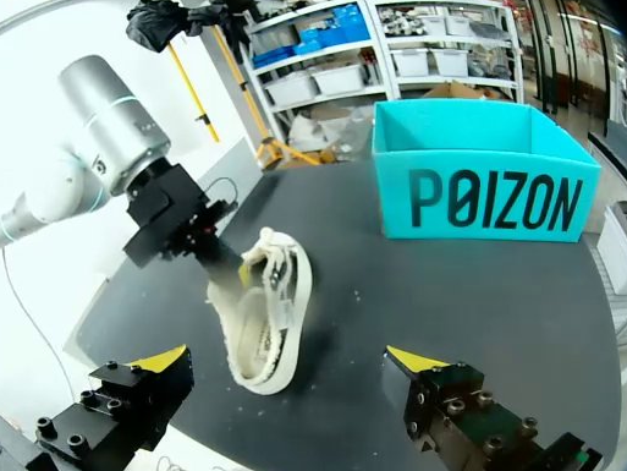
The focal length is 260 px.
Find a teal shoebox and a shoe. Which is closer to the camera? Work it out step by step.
Teal shoebox: pixel (467, 168), depth ≈ 26.4 cm
Shoe: pixel (260, 319), depth ≈ 32.4 cm
Comparison: 26.4 < 32.4
Closer to the camera: teal shoebox
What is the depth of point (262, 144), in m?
2.18
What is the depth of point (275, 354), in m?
0.29
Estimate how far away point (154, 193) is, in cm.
22.9
